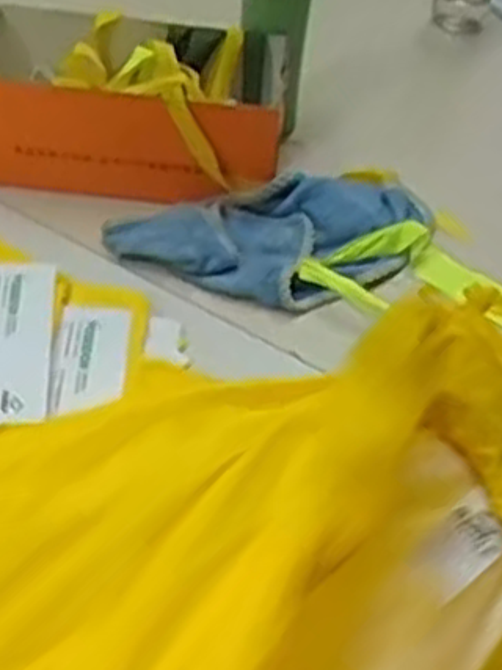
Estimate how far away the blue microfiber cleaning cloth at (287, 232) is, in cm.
93.8
